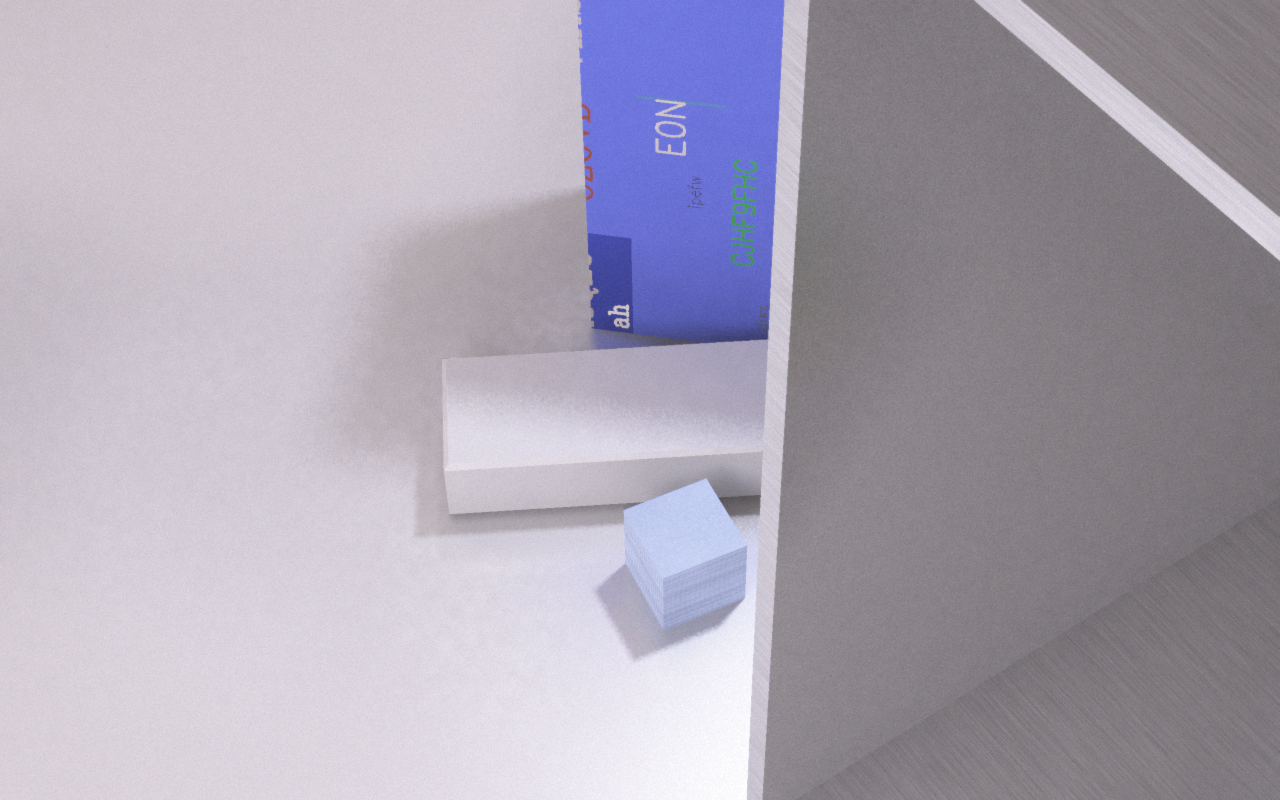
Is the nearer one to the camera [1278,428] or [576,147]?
[1278,428]

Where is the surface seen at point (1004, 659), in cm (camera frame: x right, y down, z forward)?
(9.6, 6.8, 60.0)

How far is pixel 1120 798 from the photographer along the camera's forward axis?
0.580 metres

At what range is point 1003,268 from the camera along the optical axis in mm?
462

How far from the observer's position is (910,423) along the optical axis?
1.583ft

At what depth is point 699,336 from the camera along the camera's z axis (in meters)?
0.683

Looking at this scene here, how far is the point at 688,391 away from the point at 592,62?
9.9 centimetres

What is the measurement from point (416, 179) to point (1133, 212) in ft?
1.015

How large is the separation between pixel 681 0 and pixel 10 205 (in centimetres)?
25.8

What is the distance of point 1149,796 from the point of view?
1.903ft

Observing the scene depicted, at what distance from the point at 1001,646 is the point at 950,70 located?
0.751 ft

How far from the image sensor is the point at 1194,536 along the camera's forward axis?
0.621 m

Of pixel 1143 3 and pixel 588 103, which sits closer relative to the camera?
pixel 1143 3

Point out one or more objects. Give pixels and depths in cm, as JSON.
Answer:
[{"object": "block", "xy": [685, 554], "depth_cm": 60.7}]

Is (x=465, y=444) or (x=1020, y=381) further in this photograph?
(x=465, y=444)

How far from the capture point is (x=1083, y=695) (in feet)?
1.965

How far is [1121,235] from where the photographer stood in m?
0.482

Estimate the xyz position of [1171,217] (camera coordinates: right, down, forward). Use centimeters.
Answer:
(11.4, -3.9, 49.0)
